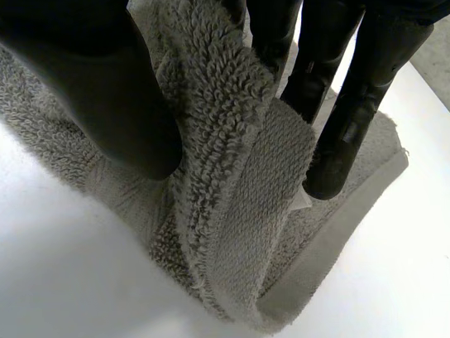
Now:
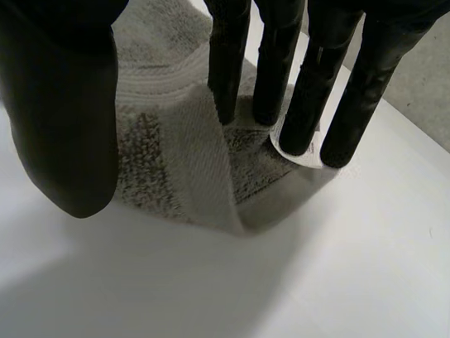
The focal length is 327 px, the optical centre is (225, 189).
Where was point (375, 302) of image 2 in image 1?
out of view
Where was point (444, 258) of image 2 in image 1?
out of view
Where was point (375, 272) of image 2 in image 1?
out of view
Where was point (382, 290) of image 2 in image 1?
out of view
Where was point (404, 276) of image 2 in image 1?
out of view
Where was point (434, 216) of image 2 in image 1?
out of view
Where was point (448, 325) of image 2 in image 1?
out of view
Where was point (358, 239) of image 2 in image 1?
out of view
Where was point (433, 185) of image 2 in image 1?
out of view
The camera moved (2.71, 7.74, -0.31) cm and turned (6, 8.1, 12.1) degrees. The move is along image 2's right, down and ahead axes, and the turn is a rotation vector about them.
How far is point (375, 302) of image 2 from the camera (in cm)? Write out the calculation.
Match in image 1: out of view, so can't triangulate
Depth by eye ≈ 17.4 cm
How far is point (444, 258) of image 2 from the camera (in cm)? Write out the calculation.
Match in image 1: out of view, so can't triangulate
Depth by eye ≈ 24.0 cm
